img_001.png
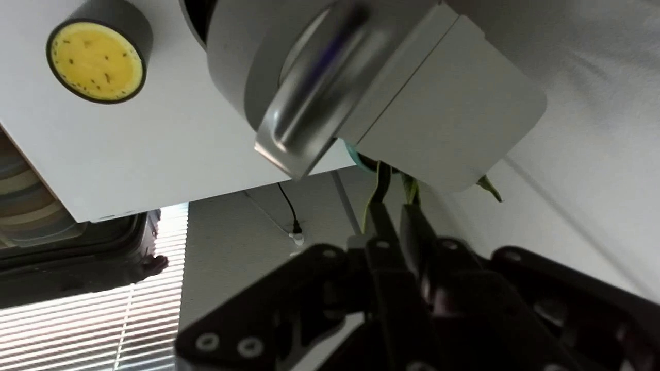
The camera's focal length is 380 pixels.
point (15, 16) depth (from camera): 43.3 centimeters
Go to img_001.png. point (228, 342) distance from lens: 8.3 centimeters
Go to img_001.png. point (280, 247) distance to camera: 108.3 centimeters
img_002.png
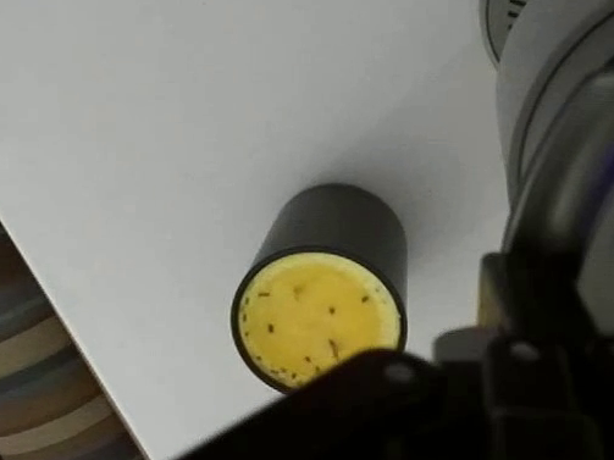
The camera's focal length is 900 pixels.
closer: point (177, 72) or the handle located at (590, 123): the handle located at (590, 123)
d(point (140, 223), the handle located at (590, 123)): 42.8 centimeters
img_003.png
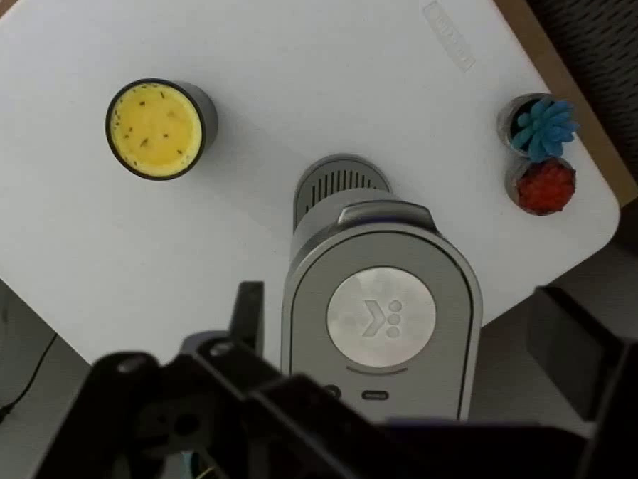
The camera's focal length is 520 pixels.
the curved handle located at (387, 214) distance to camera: 31.6 centimeters
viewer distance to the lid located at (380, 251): 29.5 centimeters
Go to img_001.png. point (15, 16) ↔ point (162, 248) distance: 81.2 centimeters
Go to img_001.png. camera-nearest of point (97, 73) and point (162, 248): point (97, 73)
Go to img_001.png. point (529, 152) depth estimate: 67.8 centimeters
